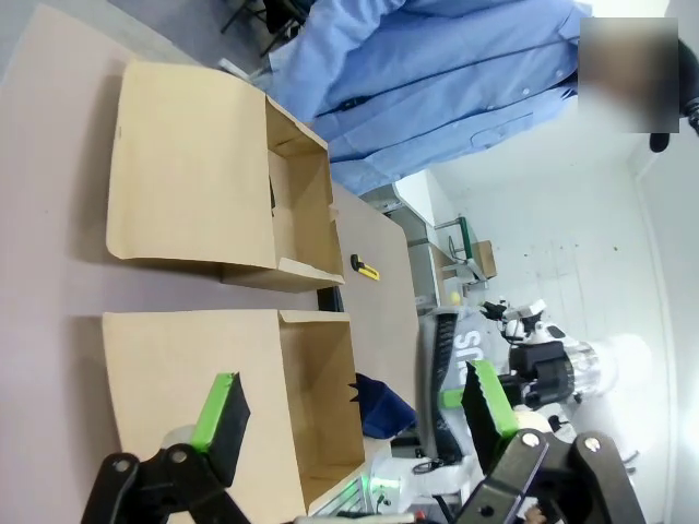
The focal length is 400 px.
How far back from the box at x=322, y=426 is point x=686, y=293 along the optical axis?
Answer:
approx. 213.4 cm
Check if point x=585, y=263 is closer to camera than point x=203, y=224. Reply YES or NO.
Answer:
NO
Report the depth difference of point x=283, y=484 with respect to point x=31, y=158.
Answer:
approx. 11.2 cm
